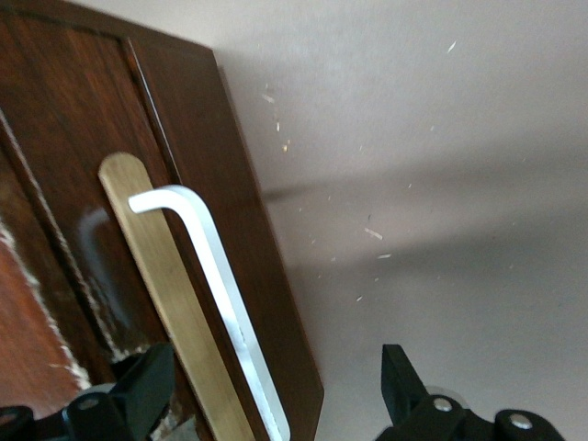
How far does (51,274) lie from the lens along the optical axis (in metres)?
0.128

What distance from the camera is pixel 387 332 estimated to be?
13.06 inches

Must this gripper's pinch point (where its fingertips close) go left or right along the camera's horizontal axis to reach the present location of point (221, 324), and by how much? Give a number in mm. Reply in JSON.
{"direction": "left", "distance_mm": 34}

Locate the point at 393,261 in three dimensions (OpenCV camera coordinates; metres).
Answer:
(0.084, 0.032, 0.309)

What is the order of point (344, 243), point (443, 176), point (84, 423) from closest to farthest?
1. point (84, 423)
2. point (443, 176)
3. point (344, 243)

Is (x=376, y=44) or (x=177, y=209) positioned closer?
(x=177, y=209)

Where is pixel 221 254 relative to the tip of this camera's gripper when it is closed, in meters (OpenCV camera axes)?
(-0.026, -0.048, 0.009)

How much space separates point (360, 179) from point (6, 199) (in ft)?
0.760

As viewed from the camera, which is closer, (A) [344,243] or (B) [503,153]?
(B) [503,153]

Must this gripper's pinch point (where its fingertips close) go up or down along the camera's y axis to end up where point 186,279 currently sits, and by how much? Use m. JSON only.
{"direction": "up", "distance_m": 0.033}

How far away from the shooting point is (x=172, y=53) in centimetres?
22.8

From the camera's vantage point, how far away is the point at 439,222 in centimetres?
28.9

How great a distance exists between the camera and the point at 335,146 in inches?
11.39

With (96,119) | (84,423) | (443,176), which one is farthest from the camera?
(443,176)

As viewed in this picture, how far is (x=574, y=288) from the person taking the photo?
0.922ft

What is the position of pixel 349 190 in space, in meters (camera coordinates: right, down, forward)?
(0.044, -0.028, 0.298)

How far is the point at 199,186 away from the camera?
22.5 centimetres

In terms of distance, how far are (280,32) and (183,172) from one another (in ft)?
0.469

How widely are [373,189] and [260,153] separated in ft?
0.329

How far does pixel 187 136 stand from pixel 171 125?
0.050ft

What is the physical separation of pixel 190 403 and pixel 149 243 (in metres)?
0.082

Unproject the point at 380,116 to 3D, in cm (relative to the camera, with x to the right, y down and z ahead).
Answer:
(6.5, -8.4, 27.4)

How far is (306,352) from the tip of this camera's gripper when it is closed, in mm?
190

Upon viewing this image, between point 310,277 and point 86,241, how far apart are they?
21.8cm

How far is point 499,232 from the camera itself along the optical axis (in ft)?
0.922

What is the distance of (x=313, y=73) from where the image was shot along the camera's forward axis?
0.904ft

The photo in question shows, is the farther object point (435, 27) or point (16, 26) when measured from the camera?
point (435, 27)
